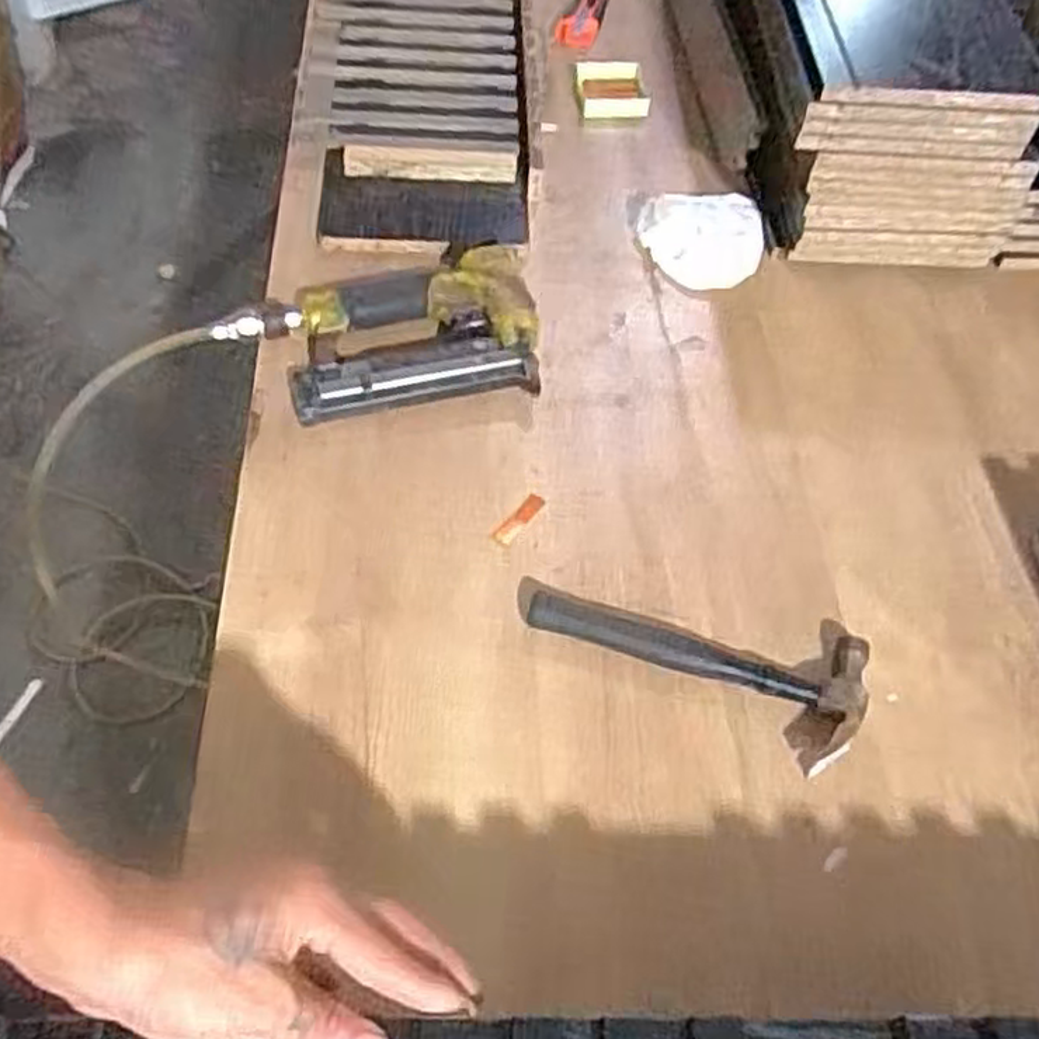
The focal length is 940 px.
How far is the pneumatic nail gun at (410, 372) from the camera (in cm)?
72.3
